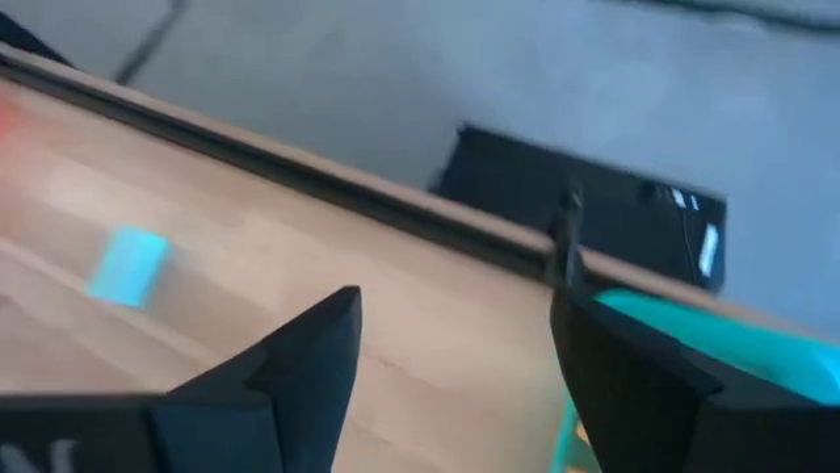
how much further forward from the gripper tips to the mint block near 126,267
Roughly 22.2 cm
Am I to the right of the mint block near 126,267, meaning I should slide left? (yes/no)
Yes
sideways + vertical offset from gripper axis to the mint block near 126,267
25.3 cm left / 9.1 cm down
